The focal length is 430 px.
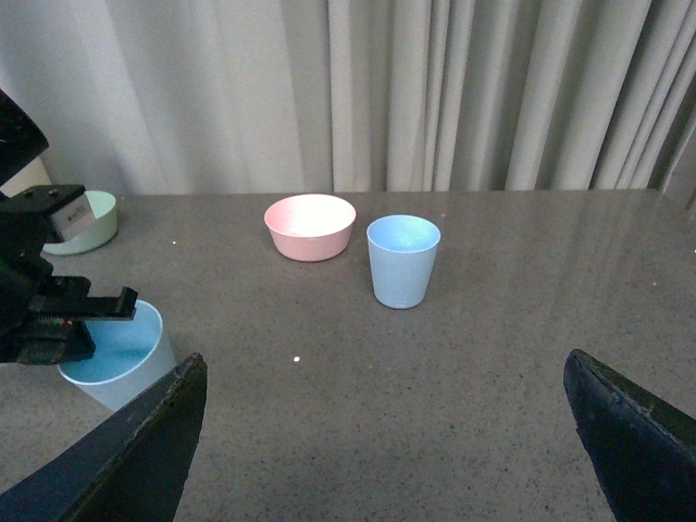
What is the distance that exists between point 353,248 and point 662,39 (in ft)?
1.662

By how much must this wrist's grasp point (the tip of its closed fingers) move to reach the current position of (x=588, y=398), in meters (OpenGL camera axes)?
(0.043, -0.005, 0.010)

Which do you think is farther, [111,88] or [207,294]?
[111,88]

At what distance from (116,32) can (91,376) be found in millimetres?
493

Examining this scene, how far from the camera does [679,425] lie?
0.240 ft

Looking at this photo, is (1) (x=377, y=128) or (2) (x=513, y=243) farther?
(1) (x=377, y=128)

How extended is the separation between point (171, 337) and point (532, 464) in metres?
0.350

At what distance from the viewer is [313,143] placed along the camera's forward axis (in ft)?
2.267

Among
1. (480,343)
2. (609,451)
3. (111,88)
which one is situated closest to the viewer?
(609,451)

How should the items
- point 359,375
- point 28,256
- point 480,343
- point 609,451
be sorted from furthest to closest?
point 480,343 → point 359,375 → point 28,256 → point 609,451

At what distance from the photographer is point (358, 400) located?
376 millimetres

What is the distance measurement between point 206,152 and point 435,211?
38.9cm

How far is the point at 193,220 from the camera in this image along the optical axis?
25.69 inches

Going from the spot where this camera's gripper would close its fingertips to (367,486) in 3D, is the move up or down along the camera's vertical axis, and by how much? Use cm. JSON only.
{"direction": "down", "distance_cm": 13.8}

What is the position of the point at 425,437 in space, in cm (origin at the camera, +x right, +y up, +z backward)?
(6.2, -13.7, -34.5)

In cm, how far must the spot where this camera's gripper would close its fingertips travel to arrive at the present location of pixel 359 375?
30.9

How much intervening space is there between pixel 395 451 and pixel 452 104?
1.665ft

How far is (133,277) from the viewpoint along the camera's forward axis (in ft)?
1.741

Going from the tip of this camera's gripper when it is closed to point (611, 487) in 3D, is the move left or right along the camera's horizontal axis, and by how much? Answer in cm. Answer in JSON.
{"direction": "right", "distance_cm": 4.4}

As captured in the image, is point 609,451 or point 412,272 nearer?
point 609,451

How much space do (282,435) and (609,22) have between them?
671mm

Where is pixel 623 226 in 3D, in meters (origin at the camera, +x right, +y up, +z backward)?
(0.404, 0.058, -0.630)

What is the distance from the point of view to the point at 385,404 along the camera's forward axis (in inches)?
14.66

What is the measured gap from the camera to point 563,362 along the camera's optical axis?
411mm

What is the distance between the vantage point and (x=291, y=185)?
73.3 centimetres

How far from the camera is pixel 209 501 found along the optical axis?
30.5 cm

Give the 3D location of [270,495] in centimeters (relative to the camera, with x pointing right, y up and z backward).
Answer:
(-5.6, -16.4, -30.8)
